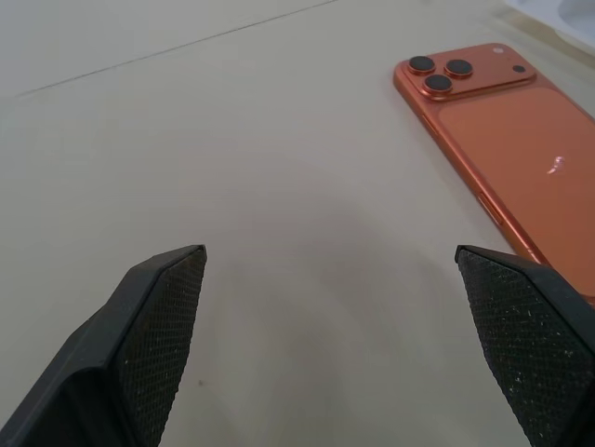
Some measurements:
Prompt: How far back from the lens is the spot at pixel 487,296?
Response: About 3 inches.

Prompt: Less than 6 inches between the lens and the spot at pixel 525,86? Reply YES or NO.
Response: NO

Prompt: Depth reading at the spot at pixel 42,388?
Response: 2 inches from the camera.

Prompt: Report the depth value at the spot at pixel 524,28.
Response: The depth is 10 inches.

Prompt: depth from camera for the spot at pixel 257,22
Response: About 10 inches from the camera.

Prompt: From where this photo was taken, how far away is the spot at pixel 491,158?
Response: The camera is 6 inches from the spot at pixel 491,158.

